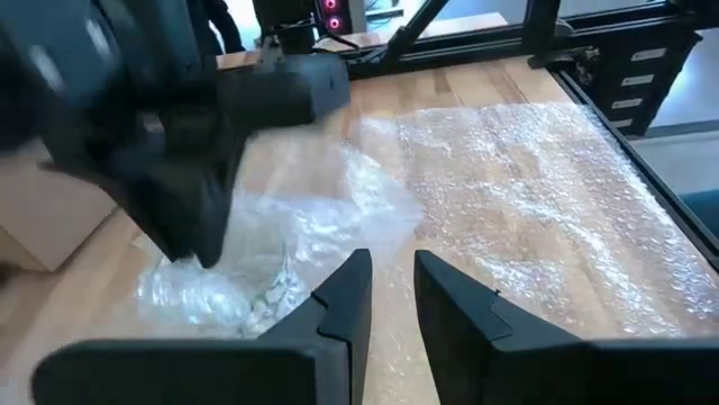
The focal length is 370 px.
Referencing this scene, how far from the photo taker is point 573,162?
38.5 centimetres

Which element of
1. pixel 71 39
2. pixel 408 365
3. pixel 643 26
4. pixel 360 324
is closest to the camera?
pixel 360 324

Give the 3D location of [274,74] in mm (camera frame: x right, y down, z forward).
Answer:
(-30, -45, 125)

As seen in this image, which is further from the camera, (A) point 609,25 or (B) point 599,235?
(A) point 609,25

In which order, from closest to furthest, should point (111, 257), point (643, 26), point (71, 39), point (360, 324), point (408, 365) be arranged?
point (360, 324), point (71, 39), point (408, 365), point (111, 257), point (643, 26)

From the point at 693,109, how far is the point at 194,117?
205.2 cm

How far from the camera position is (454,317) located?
0.231 feet

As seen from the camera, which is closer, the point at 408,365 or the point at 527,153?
the point at 408,365

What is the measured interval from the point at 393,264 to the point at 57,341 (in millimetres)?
311

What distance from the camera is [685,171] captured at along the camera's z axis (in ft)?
4.281

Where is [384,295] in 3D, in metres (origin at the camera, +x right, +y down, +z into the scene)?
(0.019, 0.076, 0.311)

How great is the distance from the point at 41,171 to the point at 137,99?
0.290 meters

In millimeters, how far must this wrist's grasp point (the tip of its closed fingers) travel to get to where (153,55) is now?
127

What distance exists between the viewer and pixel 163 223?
188 millimetres

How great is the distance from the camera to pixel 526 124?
44.2 centimetres

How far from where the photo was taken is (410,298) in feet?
1.005

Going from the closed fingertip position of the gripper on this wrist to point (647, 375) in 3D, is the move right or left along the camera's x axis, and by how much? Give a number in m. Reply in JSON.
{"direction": "right", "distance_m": 0.018}

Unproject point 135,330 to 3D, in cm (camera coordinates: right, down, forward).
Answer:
(-20.3, 11.1, 32.2)

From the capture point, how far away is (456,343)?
70 millimetres

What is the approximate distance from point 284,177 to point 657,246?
37.7 cm

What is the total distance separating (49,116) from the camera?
0.333ft

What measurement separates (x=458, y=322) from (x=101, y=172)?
17.2 cm

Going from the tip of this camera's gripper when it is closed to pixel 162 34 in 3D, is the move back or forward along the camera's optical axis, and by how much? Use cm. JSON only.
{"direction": "forward", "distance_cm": 3.3}

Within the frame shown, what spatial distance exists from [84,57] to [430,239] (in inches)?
11.33

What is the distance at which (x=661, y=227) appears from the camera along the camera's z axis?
31.5cm

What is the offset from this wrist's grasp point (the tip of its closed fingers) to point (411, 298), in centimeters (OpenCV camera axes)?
(3.1, 5.9, 19.7)

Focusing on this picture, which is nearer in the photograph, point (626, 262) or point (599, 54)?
point (626, 262)
